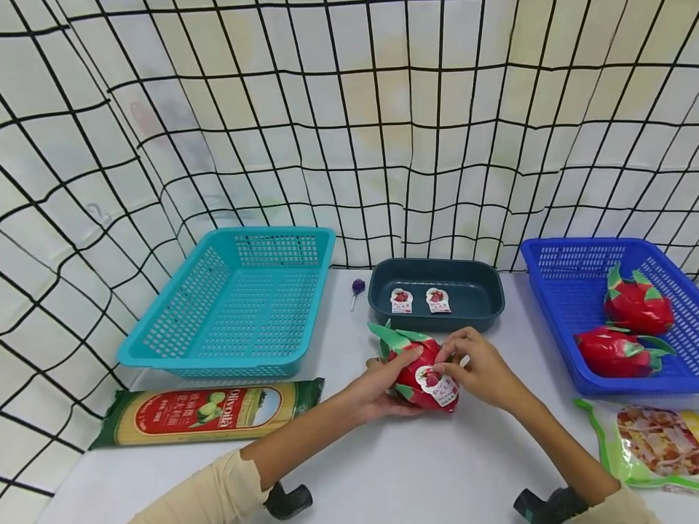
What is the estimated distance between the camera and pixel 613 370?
17.88 inches

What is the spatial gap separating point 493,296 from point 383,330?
0.234m

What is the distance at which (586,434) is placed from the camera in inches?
18.14

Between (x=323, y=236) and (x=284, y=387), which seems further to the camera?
(x=323, y=236)

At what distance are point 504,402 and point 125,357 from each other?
499mm

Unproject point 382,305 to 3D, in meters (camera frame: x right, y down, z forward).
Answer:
(0.064, 0.092, 0.669)

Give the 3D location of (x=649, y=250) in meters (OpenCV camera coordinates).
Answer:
(0.577, -0.024, 0.607)

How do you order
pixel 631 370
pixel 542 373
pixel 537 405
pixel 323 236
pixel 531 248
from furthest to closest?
pixel 323 236 → pixel 531 248 → pixel 542 373 → pixel 631 370 → pixel 537 405

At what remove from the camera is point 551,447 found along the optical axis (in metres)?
0.356

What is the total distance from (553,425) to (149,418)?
52.6 cm

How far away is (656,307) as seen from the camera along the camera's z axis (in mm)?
499

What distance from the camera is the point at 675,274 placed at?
0.548 metres

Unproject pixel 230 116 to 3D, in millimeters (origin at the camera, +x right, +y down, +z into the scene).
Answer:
(-185, -257, 599)

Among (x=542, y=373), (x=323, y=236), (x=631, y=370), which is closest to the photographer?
(x=631, y=370)

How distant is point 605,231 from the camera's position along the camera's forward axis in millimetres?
634

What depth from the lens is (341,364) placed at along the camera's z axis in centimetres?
58.8

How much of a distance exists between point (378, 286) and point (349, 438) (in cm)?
29.9

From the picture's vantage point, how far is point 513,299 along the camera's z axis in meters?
0.669

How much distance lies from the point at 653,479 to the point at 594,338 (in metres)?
0.194

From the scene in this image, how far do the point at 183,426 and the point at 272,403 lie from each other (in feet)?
0.383

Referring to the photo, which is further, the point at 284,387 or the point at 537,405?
the point at 284,387

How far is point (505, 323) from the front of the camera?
2.049 ft

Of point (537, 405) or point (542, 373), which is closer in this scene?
point (537, 405)
